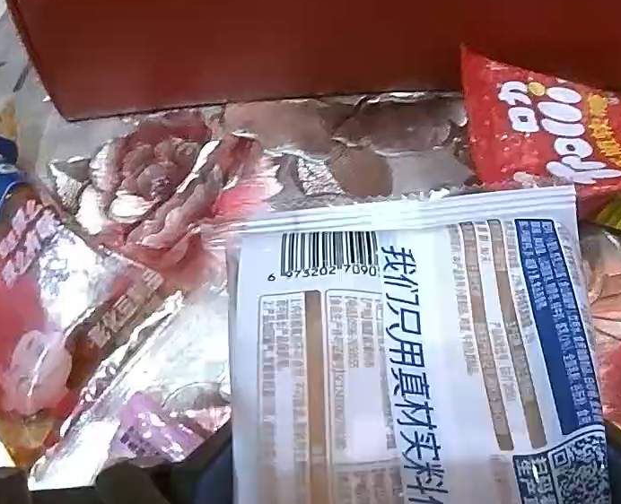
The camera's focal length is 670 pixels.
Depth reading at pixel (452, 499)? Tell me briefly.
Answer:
4.8in from the camera.
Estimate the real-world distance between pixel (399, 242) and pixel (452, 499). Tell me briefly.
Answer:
I get 2.4in.
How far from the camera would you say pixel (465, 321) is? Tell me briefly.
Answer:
5.7in or so.
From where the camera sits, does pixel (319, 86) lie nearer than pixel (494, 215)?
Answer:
nope
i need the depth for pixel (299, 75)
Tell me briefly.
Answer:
9.5in.
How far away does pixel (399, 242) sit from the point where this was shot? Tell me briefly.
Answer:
Close to 6.1in.
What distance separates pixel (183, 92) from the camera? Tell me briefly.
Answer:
9.6in or so.
